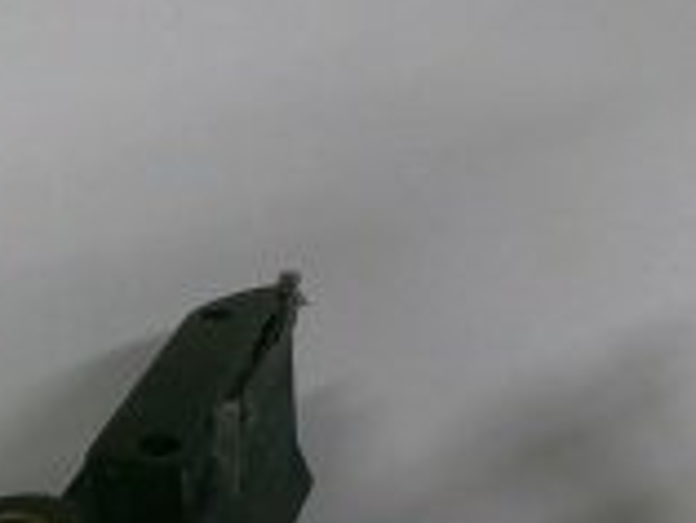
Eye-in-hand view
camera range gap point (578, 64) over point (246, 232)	0.9 inches.
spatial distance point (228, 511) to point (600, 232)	3.1 inches.
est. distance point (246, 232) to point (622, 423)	2.1 inches.
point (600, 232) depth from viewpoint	5.3 inches.
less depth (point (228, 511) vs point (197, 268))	Point (228, 511).
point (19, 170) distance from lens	4.9 inches.
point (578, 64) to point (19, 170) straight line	3.3 inches.
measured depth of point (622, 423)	4.7 inches.
